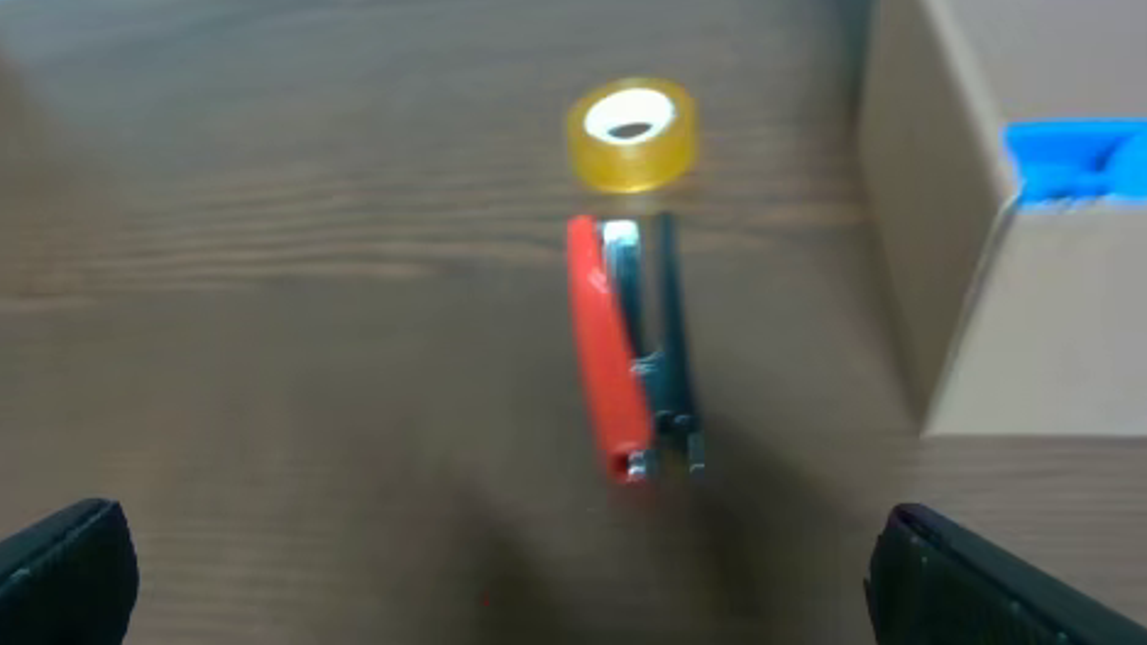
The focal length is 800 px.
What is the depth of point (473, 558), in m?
0.240
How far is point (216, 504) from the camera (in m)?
0.271
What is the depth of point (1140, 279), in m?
0.184
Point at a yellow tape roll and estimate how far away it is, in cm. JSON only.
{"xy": [632, 118], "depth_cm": 34.5}
